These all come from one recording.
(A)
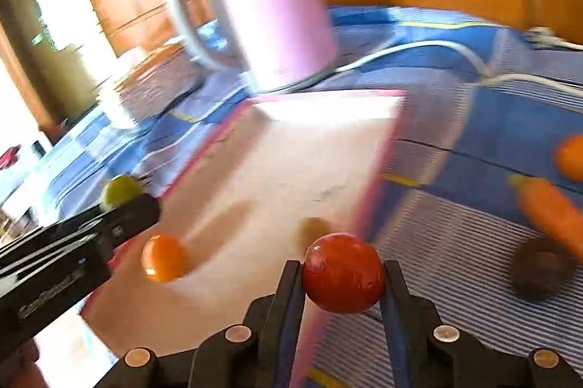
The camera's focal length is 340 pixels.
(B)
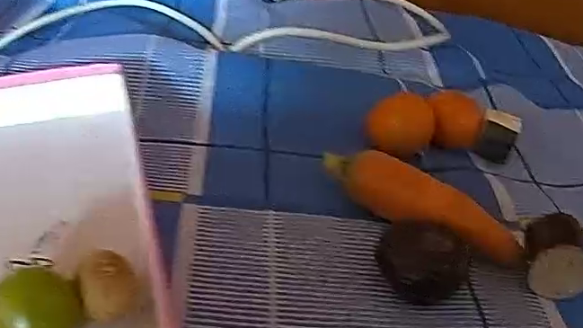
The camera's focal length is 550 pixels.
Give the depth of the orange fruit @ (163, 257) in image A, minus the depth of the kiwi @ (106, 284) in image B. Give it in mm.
34mm.
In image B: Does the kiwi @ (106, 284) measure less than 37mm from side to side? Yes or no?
Yes.
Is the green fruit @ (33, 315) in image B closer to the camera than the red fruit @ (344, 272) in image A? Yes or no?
No.
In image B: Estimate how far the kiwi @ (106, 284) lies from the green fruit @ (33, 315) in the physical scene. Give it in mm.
29mm.
